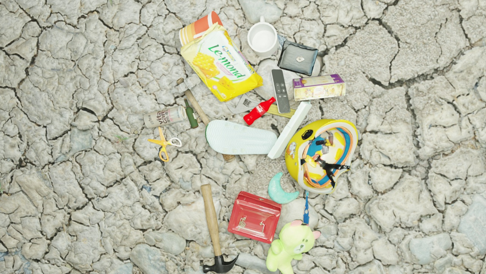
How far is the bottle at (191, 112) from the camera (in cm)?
118.9
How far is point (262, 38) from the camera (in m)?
1.058
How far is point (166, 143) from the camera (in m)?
1.210
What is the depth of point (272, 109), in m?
1.144
